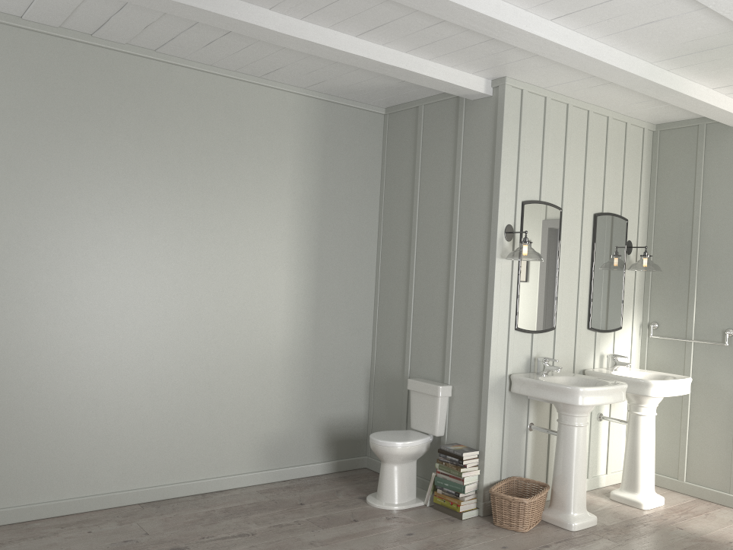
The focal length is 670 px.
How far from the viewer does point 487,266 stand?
436cm

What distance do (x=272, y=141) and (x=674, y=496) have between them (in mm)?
3860

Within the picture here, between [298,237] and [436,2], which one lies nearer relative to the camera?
[436,2]

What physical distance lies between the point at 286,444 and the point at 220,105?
2.38m

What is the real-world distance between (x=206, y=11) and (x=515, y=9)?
4.76 feet

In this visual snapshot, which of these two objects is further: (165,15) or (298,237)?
(298,237)

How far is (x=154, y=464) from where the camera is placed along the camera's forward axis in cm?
414

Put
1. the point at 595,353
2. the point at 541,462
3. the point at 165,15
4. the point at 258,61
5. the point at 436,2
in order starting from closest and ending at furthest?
the point at 436,2 < the point at 165,15 < the point at 258,61 < the point at 541,462 < the point at 595,353

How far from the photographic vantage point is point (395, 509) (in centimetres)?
430

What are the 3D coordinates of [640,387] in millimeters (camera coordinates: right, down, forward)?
(1814, 747, 4561)

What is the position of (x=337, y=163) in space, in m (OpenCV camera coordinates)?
(-0.22, -0.82, 4.95)

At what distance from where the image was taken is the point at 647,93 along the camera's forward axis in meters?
4.22

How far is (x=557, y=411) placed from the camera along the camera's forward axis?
431 cm

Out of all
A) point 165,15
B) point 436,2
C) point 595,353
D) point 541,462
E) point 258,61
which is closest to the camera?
point 436,2

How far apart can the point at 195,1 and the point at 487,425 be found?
2961mm

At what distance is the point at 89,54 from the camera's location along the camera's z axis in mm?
3818

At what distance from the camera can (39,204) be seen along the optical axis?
3.67m

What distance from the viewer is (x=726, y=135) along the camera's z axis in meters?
4.99

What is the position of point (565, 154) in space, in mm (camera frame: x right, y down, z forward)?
(1361, -828, 4703)

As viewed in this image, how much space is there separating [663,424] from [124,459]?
12.9ft

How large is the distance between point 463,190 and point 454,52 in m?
0.98

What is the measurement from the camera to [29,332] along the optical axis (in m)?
3.66

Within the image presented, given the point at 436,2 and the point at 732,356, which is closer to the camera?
the point at 436,2
